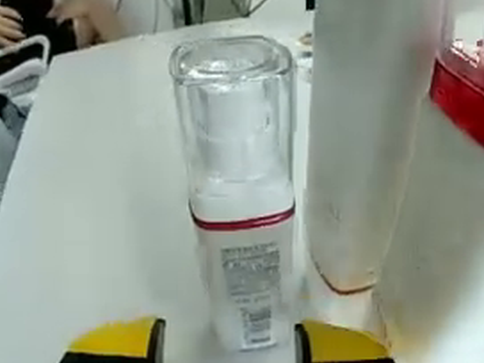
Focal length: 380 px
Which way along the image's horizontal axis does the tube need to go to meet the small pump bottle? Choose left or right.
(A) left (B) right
A

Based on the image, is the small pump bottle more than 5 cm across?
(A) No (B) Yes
A

